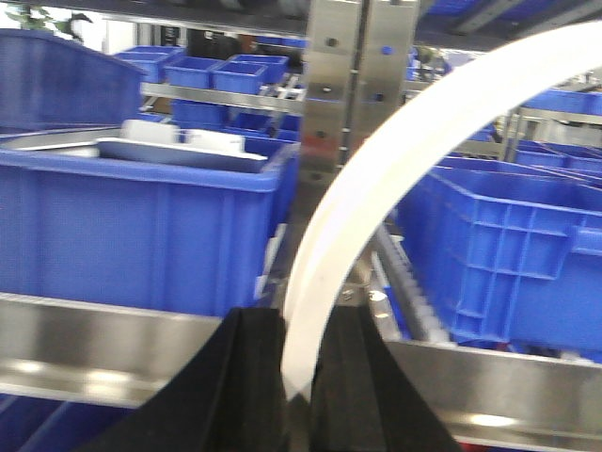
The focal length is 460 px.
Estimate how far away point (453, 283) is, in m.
0.55
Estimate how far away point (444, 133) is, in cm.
9.1
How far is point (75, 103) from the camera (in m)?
0.87
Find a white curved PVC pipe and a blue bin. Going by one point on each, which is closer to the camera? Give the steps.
White curved PVC pipe: pixel (483, 88), depth ≈ 9.2 cm
Blue bin: pixel (59, 84), depth ≈ 83.8 cm
Comparison: 9.2 < 83.8
Answer: white curved PVC pipe
